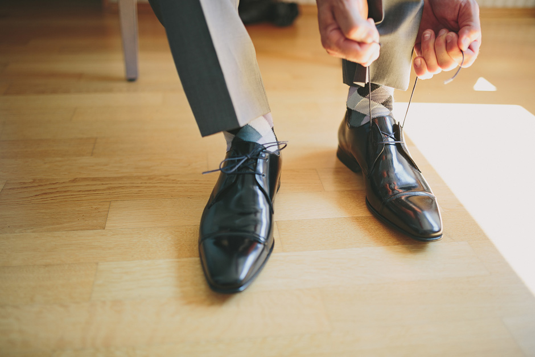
[request] Find the distance between the argyle sock seen at (254, 132) and the camera.
[reply] Approx. 79.0 centimeters
[request] How wide is the shoe toe cap seen at (231, 261) from the gripper's point of view?
[reply] Approx. 8.8 centimeters
[request] Tell me the distance from the camera to the black dress shoe seen at (239, 217).
[reply] Approx. 71.0 centimeters
[request] would the black dress shoe seen at (239, 217) be more than 4 centimeters across
[reply] Yes
[request] i need the depth for the shoe toe cap seen at (231, 261)
[reply] Approx. 66.3 centimeters
